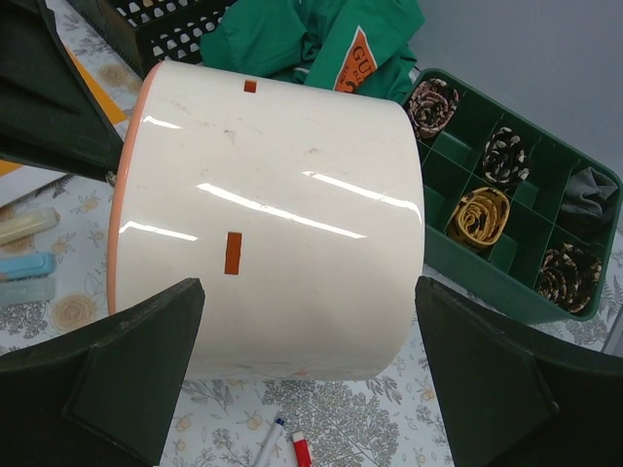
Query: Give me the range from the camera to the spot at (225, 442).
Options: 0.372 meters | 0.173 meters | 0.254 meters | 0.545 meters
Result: 0.372 meters
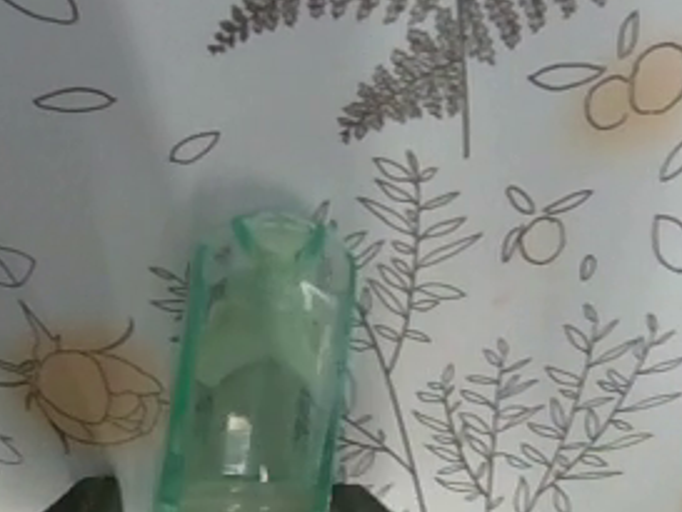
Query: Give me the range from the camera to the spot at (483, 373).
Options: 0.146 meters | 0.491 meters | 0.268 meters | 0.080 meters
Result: 0.146 meters
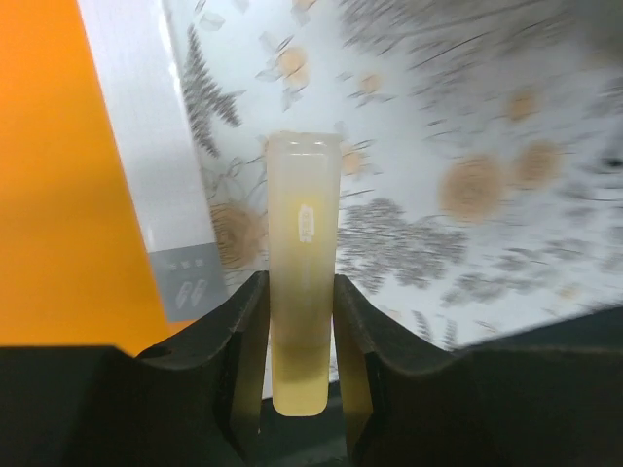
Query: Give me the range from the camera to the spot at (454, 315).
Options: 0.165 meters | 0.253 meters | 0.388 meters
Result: 0.253 meters
